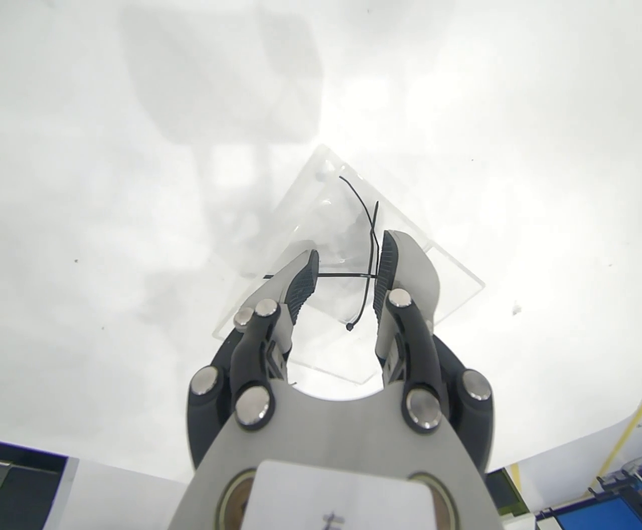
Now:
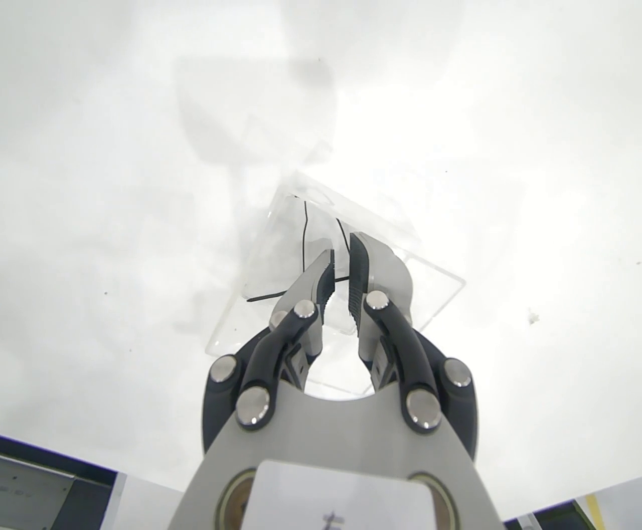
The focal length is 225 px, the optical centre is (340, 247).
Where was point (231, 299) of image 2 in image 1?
[228, 278]
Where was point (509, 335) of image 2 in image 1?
[493, 325]
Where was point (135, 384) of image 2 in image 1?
[101, 367]
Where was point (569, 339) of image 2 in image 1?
[541, 329]
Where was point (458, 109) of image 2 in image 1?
[498, 94]
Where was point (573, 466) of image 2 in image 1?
[519, 438]
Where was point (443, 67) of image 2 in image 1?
[493, 44]
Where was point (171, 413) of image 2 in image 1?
[143, 398]
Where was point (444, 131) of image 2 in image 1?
[480, 116]
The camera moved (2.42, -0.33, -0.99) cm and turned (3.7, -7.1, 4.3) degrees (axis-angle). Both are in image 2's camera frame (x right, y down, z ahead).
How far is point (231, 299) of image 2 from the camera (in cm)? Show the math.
Match in image 1: (228, 278)
Lens distortion: small
Corrected for the turn = (228, 278) rotated by (-3.7, 7.1, -4.3) degrees = (263, 298)
Parallax in x = 263 - 231 = 32 px
Pixels from centre = 263 - 340 = -77 px
Depth = (focal length * move right - pixels from centre * move ahead) / parallax = (225 * 2.42 - (-77) * (-0.99)) / 32 = (544.5 - 76.23) / 32 = 468.27 / 32 = 14.6 cm
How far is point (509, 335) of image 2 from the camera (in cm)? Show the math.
Match in image 1: (493, 325)
Lens distortion: small
Corrected for the turn = (493, 325) rotated by (-3.7, 7.1, -4.3) degrees = (550, 336)
Parallax in x = 550 - 509 = 41 px
Pixels from centre = 550 - 340 = 210 px
Depth = (focal length * move right - pixels from centre * move ahead) / parallax = (225 * 2.42 - 210 * (-0.99)) / 41 = (544.5 - (-207.9)) / 41 = 752.4 / 41 = 18.4 cm
